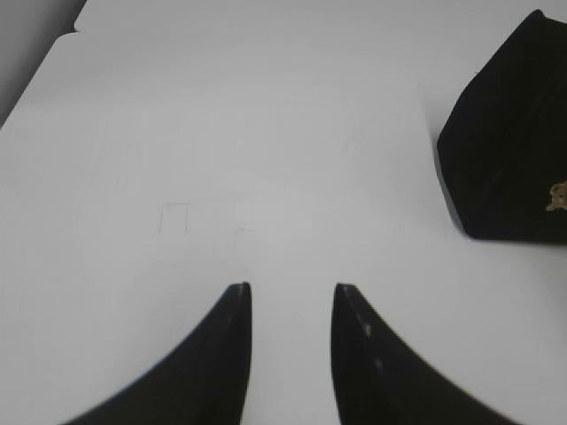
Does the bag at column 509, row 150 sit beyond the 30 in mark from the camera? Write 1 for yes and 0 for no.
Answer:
0
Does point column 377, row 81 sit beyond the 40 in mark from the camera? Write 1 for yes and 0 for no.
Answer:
0
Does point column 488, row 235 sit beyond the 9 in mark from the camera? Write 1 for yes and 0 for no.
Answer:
1
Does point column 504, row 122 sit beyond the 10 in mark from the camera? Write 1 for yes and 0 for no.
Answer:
1
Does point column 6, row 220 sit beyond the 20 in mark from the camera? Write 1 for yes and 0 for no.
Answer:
0
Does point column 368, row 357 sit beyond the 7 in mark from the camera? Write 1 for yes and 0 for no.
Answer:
0
